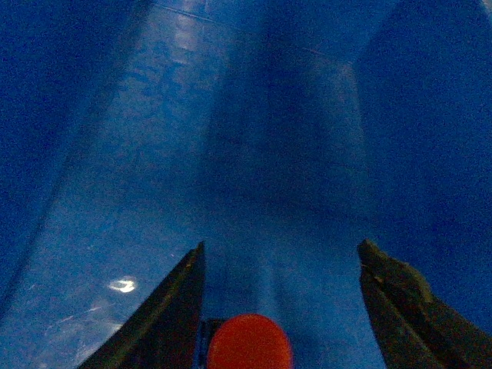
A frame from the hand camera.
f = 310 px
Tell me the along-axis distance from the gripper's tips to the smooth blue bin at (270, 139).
251 millimeters
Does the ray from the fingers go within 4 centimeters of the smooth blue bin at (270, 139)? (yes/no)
no
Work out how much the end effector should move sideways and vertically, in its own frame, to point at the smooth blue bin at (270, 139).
14 millimeters to the right / 56 millimeters down
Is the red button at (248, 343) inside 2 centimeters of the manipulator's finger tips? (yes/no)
no
